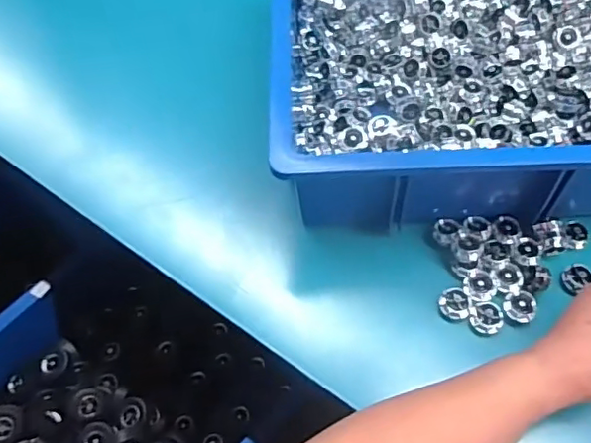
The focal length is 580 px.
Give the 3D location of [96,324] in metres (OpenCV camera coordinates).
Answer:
(-0.237, 0.122, 0.734)

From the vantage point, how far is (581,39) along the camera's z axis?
21.64 inches

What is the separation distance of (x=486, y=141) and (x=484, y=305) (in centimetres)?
15.7

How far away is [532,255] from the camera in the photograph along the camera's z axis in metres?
0.479

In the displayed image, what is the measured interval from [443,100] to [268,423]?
0.356 meters

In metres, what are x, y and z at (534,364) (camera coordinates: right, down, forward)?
(0.166, 0.097, 0.394)

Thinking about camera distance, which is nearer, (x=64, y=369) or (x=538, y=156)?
(x=538, y=156)

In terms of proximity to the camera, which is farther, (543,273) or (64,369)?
(64,369)

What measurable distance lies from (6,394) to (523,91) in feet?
2.154

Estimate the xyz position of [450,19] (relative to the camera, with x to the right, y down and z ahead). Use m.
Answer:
(0.158, -0.204, 0.559)

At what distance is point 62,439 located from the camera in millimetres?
667

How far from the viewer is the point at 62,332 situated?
0.710 meters

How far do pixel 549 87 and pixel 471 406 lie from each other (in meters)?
0.313

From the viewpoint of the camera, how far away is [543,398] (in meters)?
0.393

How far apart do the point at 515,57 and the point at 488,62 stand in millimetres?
27

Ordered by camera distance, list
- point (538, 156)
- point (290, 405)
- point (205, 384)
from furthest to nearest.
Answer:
1. point (205, 384)
2. point (290, 405)
3. point (538, 156)

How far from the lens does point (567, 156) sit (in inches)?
17.37

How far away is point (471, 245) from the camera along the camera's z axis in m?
0.472

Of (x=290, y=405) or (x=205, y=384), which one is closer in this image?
(x=290, y=405)

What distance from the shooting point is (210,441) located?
669 millimetres

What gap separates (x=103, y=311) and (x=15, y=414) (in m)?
0.141

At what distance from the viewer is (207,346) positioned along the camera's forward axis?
705 millimetres

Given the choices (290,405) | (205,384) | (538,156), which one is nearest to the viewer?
(538,156)
